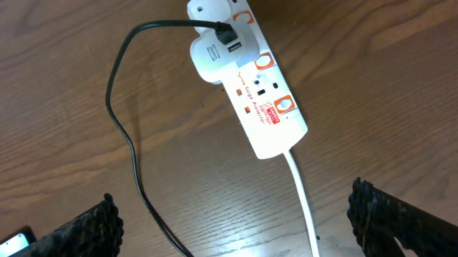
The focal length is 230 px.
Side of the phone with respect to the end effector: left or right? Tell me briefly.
For the phone, it's left.
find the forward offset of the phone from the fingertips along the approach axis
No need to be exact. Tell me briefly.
About 17 cm along the axis.
